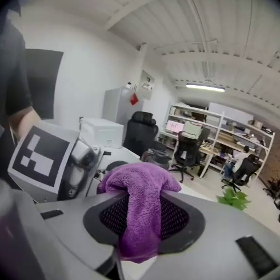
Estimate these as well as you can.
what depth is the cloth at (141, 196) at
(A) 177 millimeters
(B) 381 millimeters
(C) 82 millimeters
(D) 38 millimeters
C
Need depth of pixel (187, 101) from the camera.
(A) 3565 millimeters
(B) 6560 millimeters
A
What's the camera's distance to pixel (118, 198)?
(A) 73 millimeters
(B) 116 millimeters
A
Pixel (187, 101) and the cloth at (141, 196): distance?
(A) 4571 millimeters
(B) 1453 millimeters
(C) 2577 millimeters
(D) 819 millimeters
A
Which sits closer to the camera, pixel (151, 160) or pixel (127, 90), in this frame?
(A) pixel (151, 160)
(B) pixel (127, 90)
A
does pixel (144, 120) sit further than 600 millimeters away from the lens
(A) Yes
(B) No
A
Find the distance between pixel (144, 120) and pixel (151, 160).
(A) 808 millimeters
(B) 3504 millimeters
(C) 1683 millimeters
A
